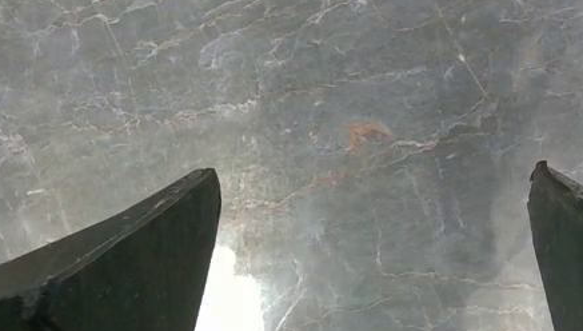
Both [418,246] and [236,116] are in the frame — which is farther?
[236,116]

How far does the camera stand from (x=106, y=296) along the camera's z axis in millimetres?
94

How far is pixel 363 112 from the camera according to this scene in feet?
0.82

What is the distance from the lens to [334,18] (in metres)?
0.25

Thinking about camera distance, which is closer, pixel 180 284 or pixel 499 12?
pixel 180 284

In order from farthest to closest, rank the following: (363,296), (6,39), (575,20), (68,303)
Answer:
(6,39) > (363,296) > (575,20) > (68,303)

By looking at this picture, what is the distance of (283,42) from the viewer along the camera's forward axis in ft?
0.85

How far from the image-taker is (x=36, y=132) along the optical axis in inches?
11.87

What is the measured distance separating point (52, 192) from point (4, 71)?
65 mm

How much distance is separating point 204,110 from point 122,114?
0.04m

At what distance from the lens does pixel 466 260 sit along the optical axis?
0.24 meters

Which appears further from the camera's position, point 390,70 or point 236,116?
point 236,116

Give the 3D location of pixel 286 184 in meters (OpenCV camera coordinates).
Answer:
(-0.001, 0.008, 0.264)

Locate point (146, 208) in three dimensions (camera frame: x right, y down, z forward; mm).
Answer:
(-28, 8, 118)

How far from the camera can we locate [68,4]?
0.29 meters

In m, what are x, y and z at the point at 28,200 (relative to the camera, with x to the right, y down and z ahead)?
(-0.126, 0.016, 0.305)

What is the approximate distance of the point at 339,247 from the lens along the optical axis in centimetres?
25.9

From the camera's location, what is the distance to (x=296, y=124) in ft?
0.85

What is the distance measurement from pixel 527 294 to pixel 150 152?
0.18m

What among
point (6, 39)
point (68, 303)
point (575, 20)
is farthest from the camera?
point (6, 39)

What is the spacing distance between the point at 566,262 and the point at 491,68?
137mm

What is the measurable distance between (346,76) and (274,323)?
11.6 centimetres

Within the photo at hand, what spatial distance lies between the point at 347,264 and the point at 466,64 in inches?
4.01
